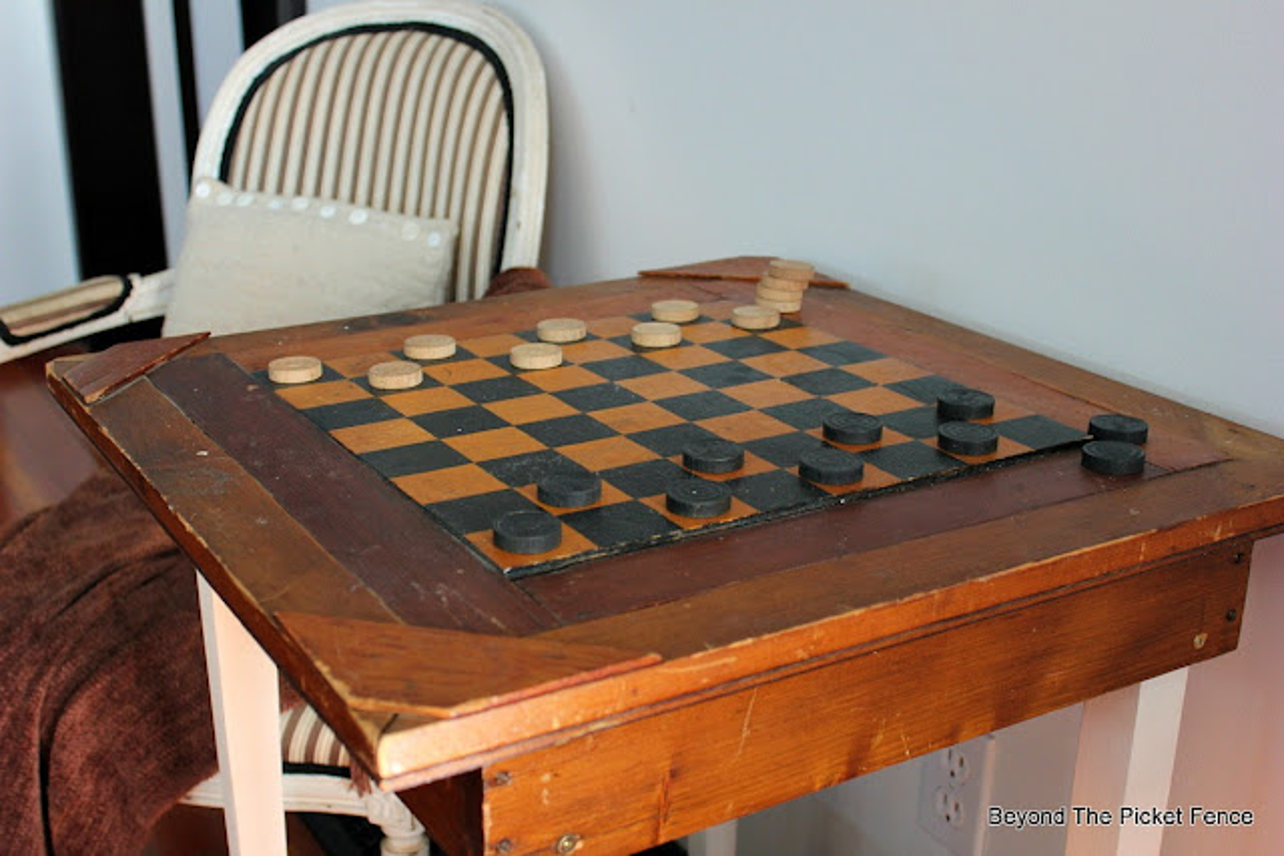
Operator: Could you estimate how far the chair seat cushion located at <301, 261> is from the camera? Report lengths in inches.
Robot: About 115.8in.
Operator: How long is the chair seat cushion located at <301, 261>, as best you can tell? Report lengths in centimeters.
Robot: close to 38.0cm
